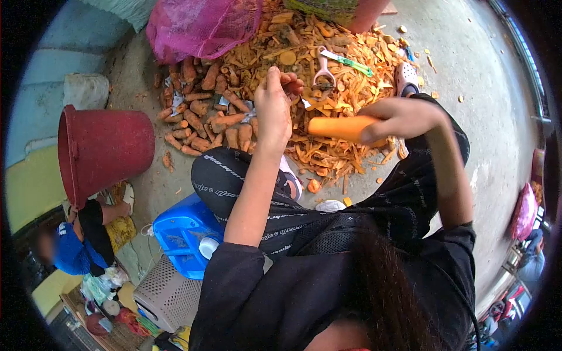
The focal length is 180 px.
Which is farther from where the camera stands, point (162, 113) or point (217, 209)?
point (162, 113)

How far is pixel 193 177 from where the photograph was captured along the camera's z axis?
0.32 meters

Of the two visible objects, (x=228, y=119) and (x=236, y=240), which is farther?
(x=228, y=119)

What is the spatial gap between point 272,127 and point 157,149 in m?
0.85

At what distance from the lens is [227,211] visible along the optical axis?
322mm

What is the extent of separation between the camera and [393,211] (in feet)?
1.03

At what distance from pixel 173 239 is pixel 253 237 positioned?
395 mm

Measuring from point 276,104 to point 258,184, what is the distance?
12.0cm

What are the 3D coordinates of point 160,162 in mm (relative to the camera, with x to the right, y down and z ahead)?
(-648, -71, 804)

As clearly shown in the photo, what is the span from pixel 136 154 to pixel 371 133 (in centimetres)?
97.4

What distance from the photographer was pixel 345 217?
333 millimetres

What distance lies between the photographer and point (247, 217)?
28.5cm

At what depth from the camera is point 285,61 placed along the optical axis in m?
0.46

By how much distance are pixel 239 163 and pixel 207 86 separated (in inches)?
17.26

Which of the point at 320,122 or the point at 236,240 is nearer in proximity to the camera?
the point at 320,122

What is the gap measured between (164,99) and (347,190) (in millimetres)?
945

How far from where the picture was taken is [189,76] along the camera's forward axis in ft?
1.87

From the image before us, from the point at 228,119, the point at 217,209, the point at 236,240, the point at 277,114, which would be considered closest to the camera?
the point at 277,114

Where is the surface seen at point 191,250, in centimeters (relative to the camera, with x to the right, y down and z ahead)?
(-28.1, 23.1, 47.4)

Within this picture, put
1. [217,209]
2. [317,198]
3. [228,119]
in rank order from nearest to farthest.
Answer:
[217,209], [228,119], [317,198]

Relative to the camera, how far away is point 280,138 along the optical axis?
0.829 ft

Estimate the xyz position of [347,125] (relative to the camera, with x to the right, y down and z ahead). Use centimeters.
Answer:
(9.1, -7.0, 23.2)

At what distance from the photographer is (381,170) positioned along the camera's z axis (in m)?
0.66
